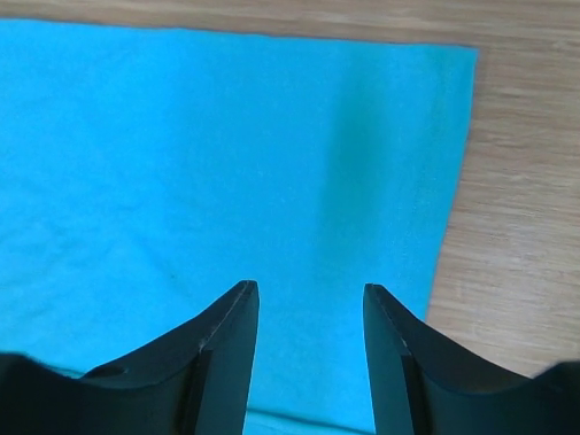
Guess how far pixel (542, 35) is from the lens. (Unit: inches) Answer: Approx. 8.0 inches
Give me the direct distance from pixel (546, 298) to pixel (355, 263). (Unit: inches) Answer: Approx. 3.9 inches
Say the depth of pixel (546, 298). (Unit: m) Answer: Approx. 0.220 meters
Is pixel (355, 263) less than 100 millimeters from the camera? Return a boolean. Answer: False
